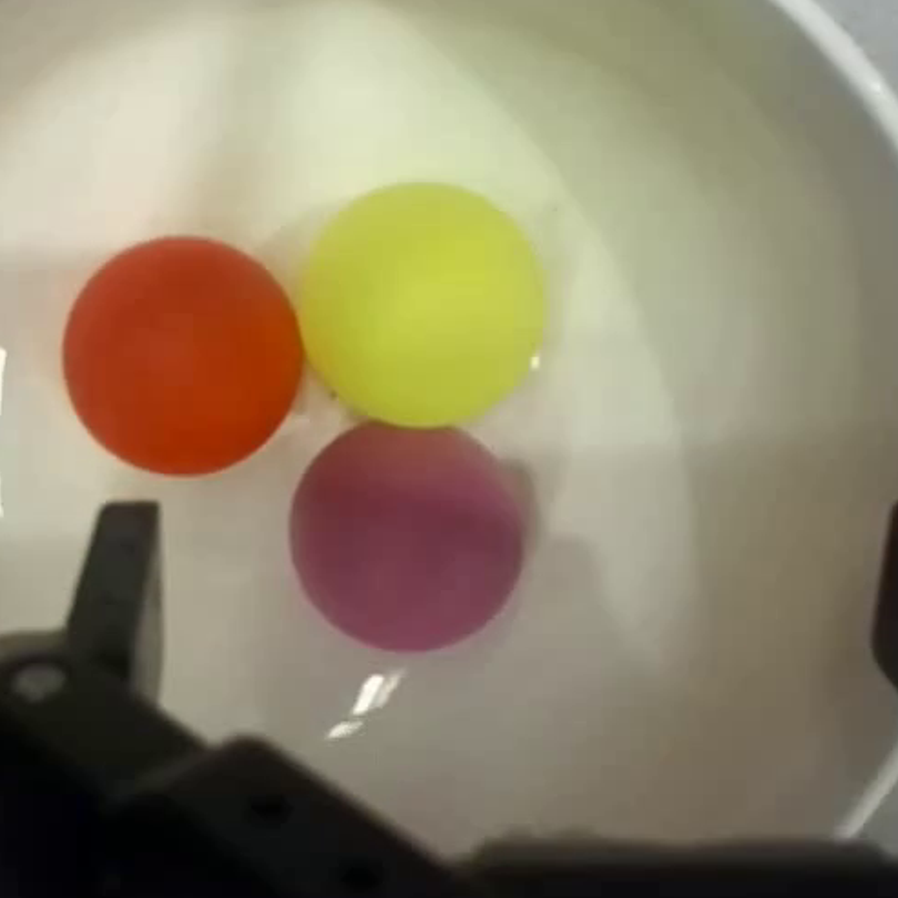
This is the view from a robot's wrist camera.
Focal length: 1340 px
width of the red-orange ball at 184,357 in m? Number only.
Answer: 0.038
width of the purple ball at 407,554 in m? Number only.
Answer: 0.037
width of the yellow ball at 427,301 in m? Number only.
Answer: 0.039
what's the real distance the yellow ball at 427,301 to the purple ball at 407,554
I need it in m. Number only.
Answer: 0.040
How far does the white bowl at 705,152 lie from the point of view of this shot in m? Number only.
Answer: 0.193
